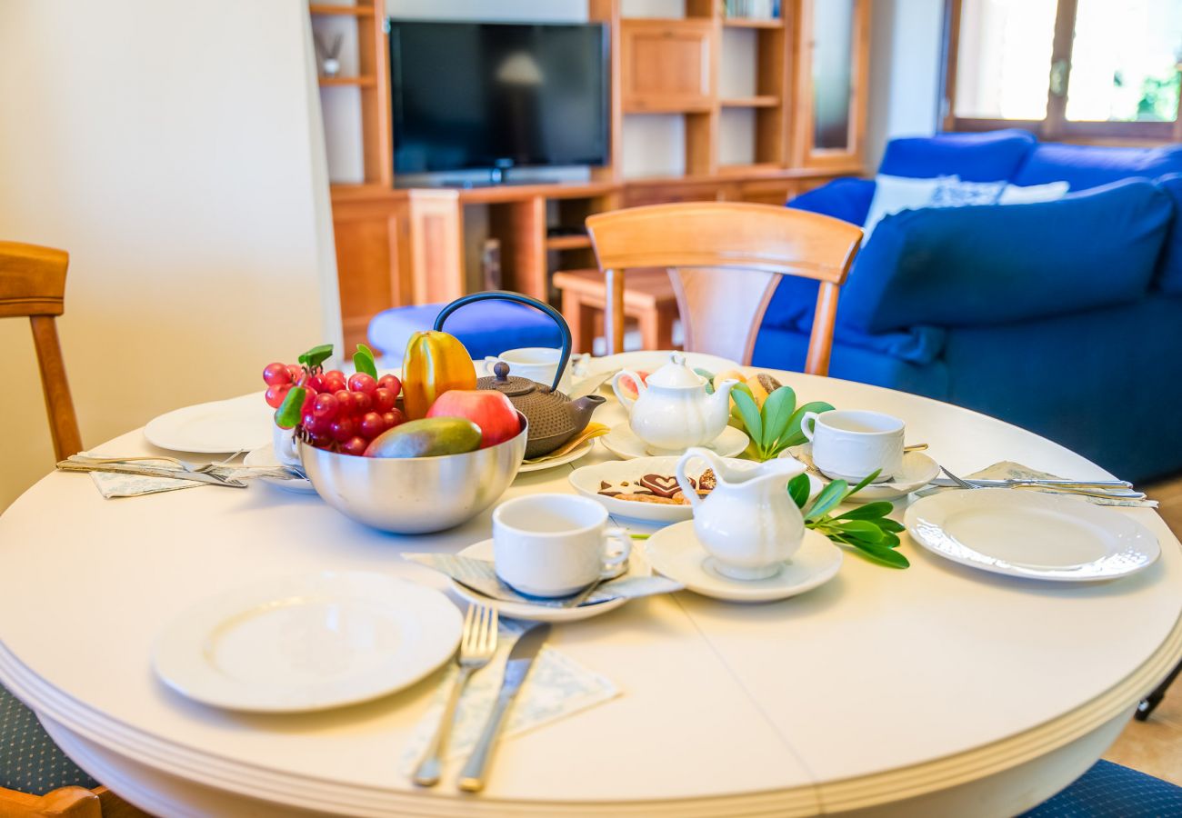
Before I go further, how long is the white dinner plate at pixel <306, 642>? [metres] Answer in JSON.
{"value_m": 0.22}
Any idea how far the silver knife at pixel <153, 472> is from the stainless steel fruit bowl at pixel <415, 483>? [metres] Answer in JSON.
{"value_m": 0.35}
The silver fork at pixel <1053, 484>, length end to end? [metres] Answer in JSON.
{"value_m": 0.18}
between the silver knife at pixel <153, 472> and the white dinner plate at pixel <306, 642> which is further from camera
Answer in JSON.
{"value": "silver knife"}
